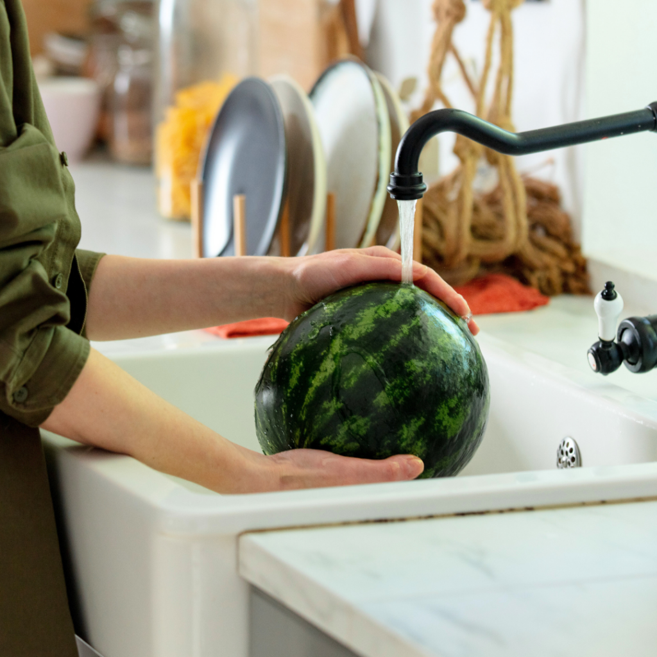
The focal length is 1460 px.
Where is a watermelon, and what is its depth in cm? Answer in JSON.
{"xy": [376, 380], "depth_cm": 128.1}
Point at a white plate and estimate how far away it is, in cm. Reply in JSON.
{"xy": [353, 148], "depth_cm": 194.2}
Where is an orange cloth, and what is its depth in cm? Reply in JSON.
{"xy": [500, 295], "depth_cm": 188.6}
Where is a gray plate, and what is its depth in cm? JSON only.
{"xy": [244, 169], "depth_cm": 201.2}
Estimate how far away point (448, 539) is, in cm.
118.5
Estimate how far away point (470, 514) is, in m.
1.220
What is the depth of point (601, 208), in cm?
188.2
